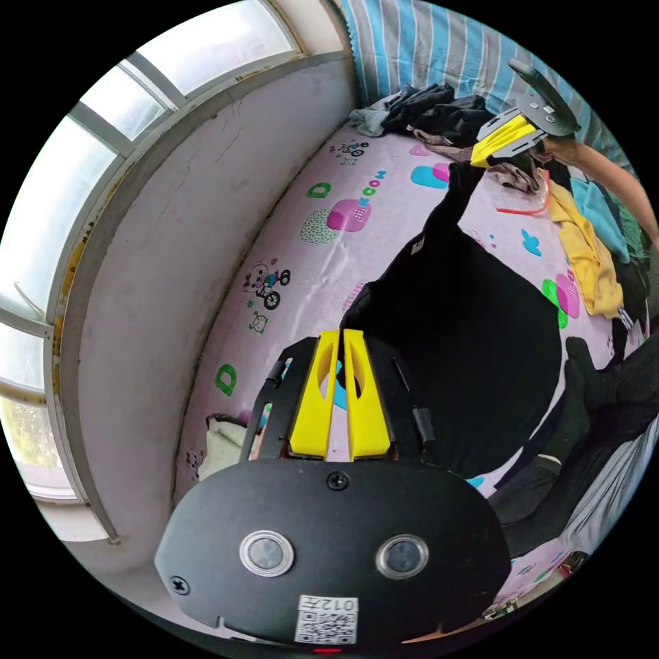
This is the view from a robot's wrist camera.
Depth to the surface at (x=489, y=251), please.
~35.6 cm
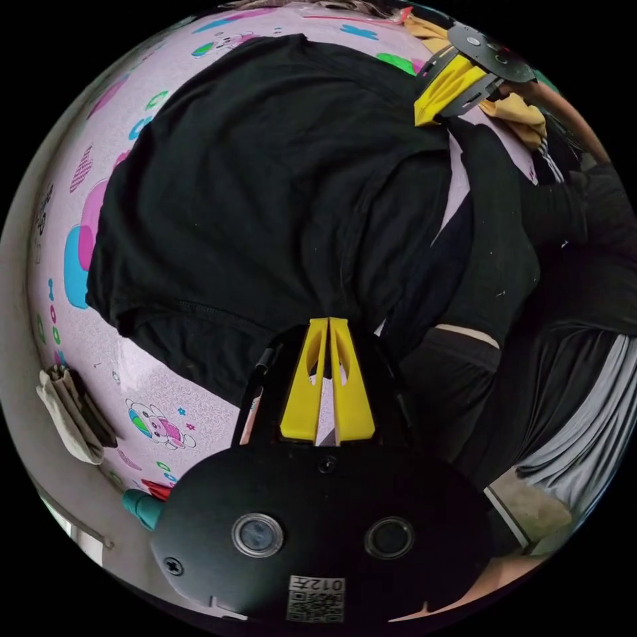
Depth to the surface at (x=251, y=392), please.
~7.5 cm
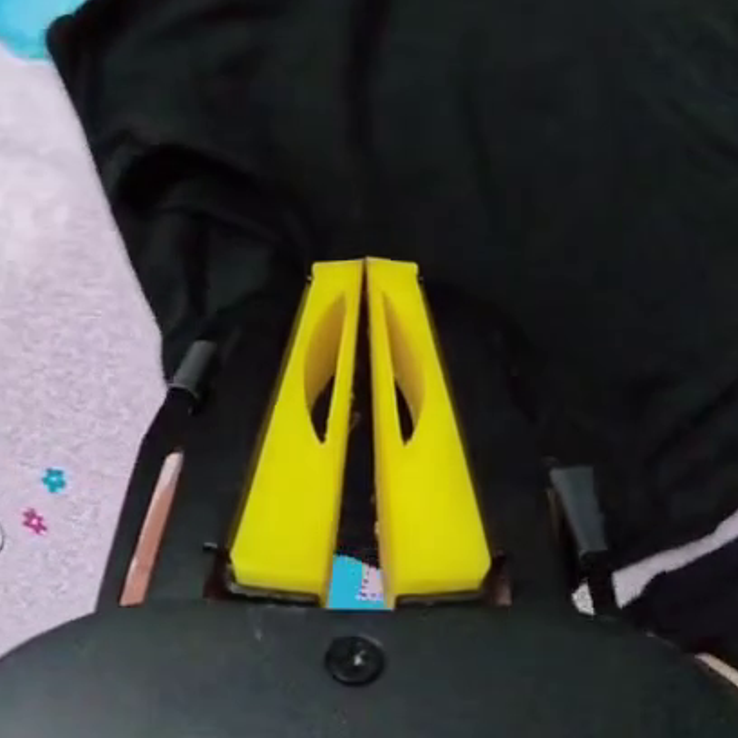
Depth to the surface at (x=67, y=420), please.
~21.4 cm
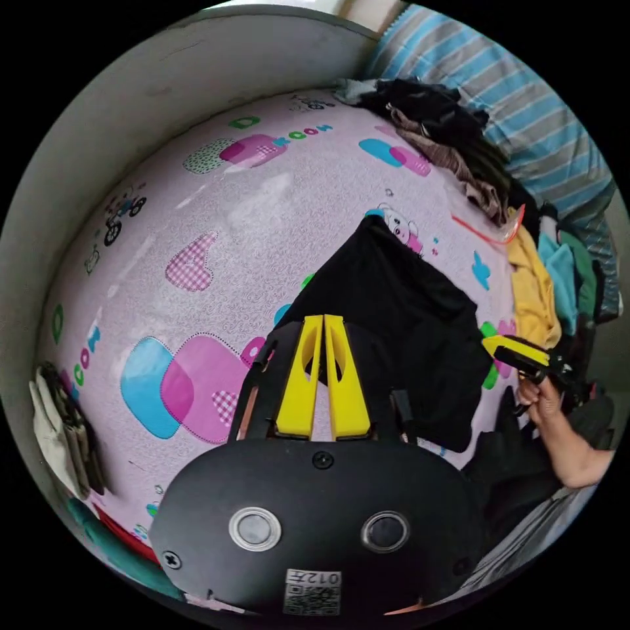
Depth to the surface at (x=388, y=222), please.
~26.7 cm
